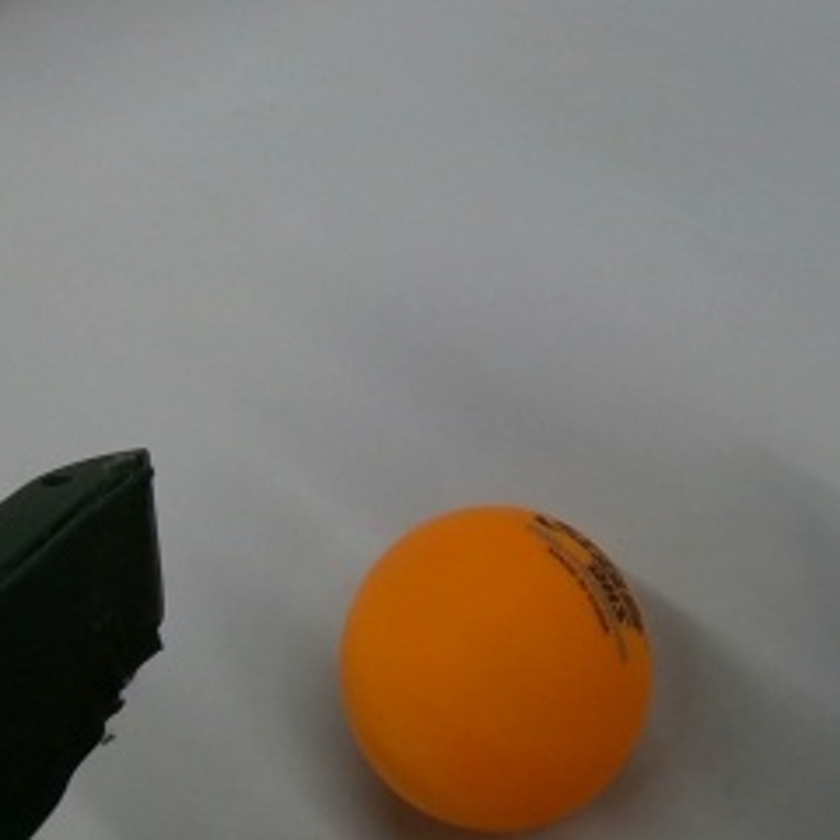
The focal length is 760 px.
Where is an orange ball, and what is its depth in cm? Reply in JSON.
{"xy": [495, 656], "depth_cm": 8.6}
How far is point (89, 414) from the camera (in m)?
0.151
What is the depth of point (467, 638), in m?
0.087
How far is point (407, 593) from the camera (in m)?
0.092
